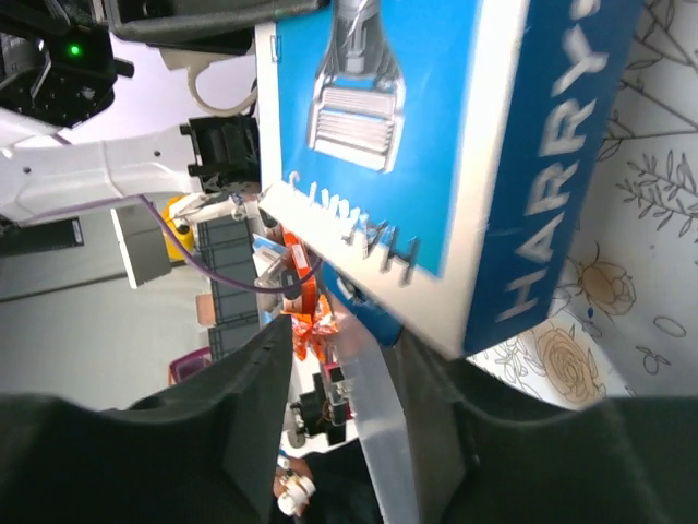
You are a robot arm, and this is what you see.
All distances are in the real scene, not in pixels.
The straight-line distance between point (27, 171) and point (105, 507) is 0.490 meters.
The straight-line distance between point (211, 23) and point (23, 124) is 0.228 meters.
The straight-line distance between point (75, 156) and point (480, 326) is 0.466 meters.
